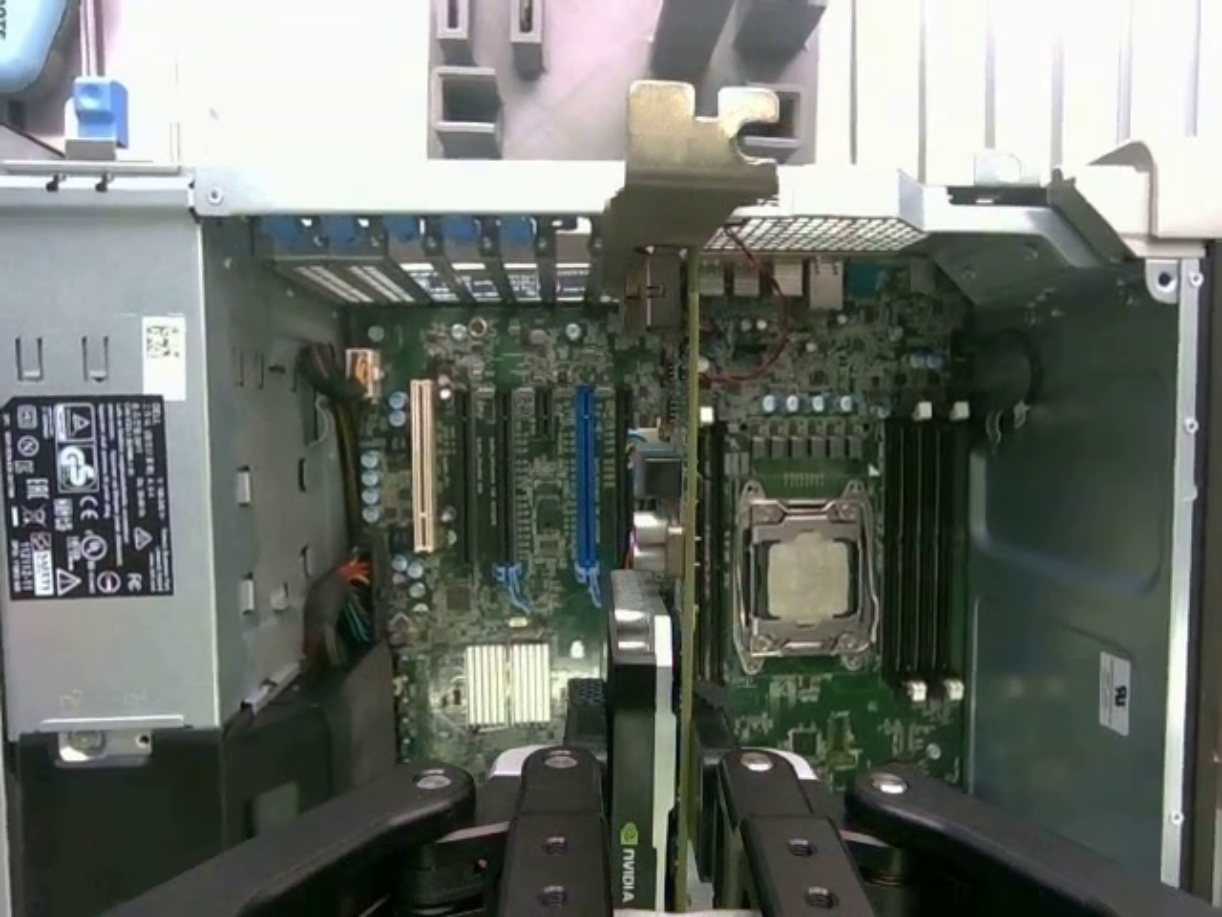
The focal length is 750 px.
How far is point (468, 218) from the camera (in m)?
0.264
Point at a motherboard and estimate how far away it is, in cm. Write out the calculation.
Pixel: (516, 421)
Edges: (361, 521), (961, 521)
Apparent span = 961 - 361 = 600 px
Physical span ~ 31.5 cm
Depth = focal length * physical span / apparent span = 750 * 31.5 / 600 = 39.4 cm
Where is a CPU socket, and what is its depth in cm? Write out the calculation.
Pixel: (804, 553)
Edges: (805, 501), (805, 656)
Apparent span = 656 - 501 = 155 px
Physical span ~ 8.2 cm
Depth = focal length * physical span / apparent span = 750 * 8.2 / 155 = 39.7 cm
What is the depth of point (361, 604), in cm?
35.9
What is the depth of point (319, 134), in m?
0.394
